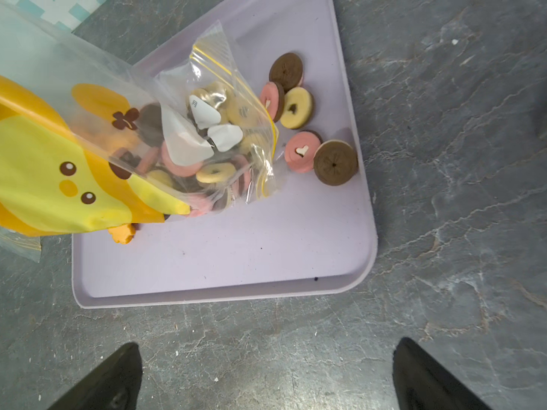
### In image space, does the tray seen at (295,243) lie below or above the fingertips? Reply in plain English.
In the image, the tray seen at (295,243) is above the fingertips.

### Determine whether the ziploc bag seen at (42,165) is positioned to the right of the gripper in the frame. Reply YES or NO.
NO

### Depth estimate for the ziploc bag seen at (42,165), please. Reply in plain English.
5.8 inches.

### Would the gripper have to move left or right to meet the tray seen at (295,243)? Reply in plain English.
I'd say right.

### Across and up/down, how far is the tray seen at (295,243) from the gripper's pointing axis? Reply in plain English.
The gripper should go 1.0 inches right and 0.9 inches down.

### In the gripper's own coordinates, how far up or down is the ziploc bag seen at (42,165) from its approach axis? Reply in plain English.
It's 1.9 inches up.

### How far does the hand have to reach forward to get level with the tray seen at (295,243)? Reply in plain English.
4.6 inches more.

